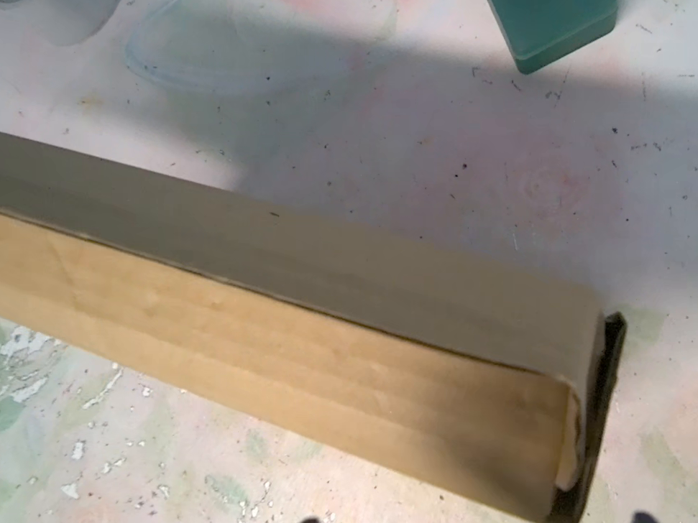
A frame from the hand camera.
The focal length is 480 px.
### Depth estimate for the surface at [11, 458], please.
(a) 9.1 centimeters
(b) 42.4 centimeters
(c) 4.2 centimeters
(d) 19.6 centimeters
b

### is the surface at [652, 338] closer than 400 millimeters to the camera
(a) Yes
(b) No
a

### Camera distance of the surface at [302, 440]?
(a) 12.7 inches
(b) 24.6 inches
a

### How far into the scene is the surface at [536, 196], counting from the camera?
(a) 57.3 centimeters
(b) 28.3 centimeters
b

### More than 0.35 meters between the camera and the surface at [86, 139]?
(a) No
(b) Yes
b

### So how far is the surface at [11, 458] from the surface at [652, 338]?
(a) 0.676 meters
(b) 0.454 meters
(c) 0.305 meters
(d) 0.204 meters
b

